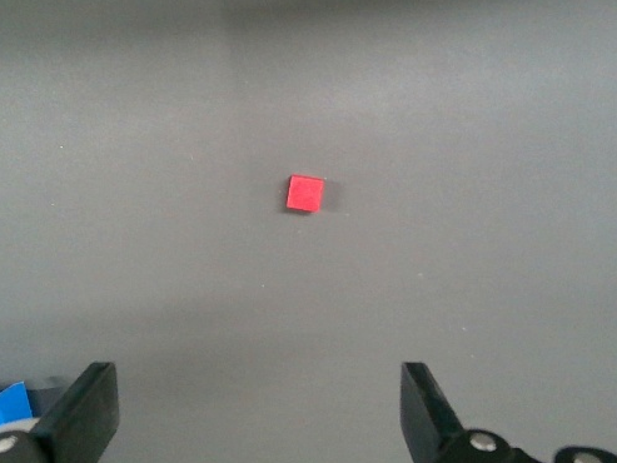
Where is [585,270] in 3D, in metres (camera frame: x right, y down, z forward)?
(0.325, 0.046, 0.589)

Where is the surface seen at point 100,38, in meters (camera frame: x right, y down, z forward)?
(-0.240, -0.223, 0.533)

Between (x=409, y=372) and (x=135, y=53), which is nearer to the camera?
(x=409, y=372)

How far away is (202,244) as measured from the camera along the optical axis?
57.2cm

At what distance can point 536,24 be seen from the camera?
0.546m

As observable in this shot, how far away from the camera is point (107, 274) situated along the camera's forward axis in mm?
573

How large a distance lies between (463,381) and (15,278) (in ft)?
1.833

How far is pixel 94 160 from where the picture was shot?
55.3 cm

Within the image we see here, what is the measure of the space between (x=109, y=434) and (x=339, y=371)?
1.559ft

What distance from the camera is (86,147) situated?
1.807ft

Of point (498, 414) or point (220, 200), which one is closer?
point (220, 200)

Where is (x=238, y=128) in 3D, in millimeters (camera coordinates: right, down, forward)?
(-82, -120, 554)

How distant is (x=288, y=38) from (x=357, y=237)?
24.3cm

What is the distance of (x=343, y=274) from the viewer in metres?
0.582

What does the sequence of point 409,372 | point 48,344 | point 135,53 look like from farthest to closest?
point 48,344 > point 135,53 > point 409,372

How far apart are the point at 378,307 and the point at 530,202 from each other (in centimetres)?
21.4

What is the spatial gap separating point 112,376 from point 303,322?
450 mm

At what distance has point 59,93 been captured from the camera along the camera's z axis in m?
0.541

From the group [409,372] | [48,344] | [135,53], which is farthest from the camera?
[48,344]

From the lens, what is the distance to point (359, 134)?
0.560 metres

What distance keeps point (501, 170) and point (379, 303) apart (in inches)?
8.23

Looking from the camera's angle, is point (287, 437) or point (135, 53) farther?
point (287, 437)

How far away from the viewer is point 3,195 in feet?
1.829
